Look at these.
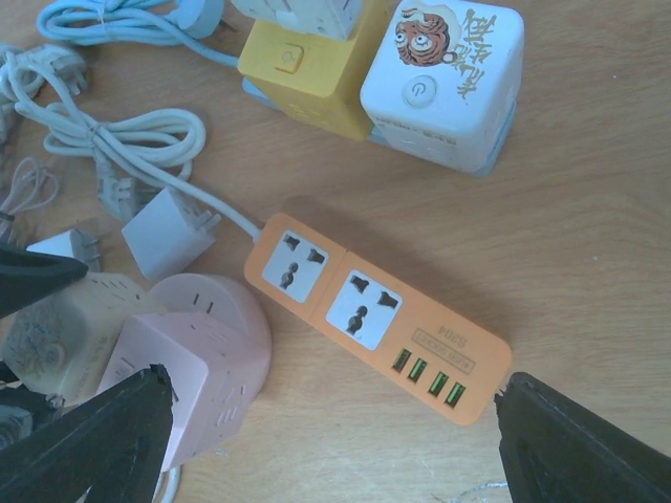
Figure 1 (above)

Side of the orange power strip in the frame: right.
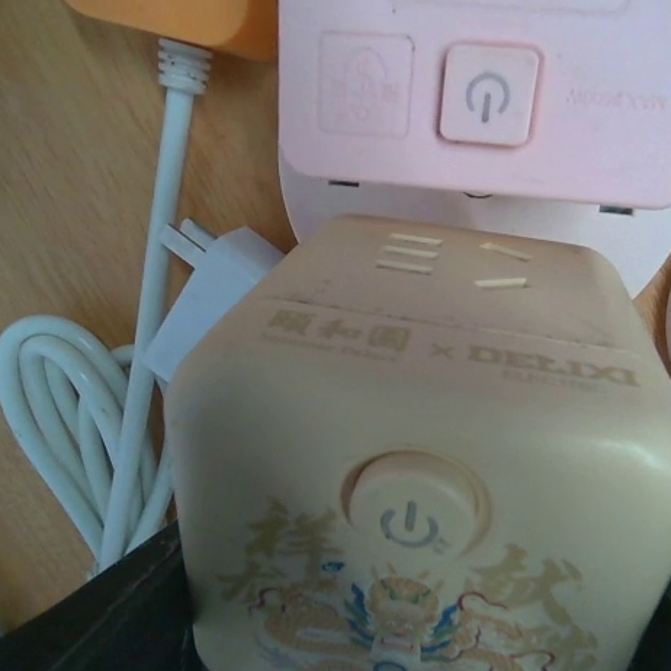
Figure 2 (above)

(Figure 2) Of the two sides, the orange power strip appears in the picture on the left.
